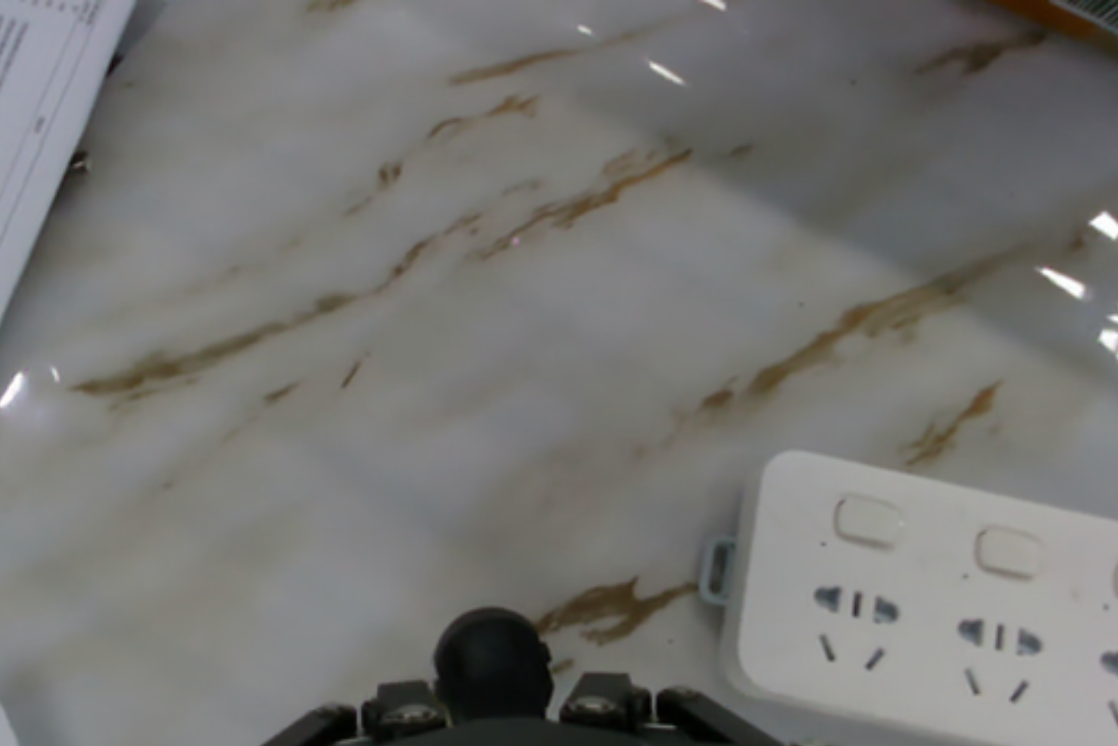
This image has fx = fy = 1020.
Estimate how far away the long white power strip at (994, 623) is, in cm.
30.4
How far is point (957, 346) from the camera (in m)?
0.355
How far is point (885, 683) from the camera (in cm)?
29.5
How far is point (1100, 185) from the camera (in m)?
0.373
